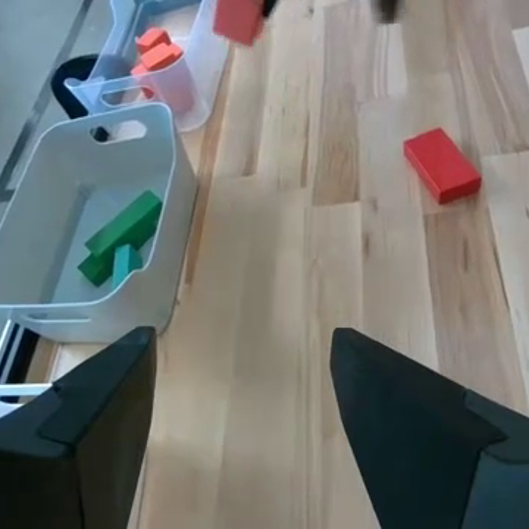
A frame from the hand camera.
Question: Compare the true physical dimensions of the block located at 448,175 and the white bin located at 85,177. Which is smaller?
Answer: The block.

Question: Someone wants to drag the white bin located at 85,177 to the block located at 448,175. Do they drag it right or left in the picture?
Answer: Right.

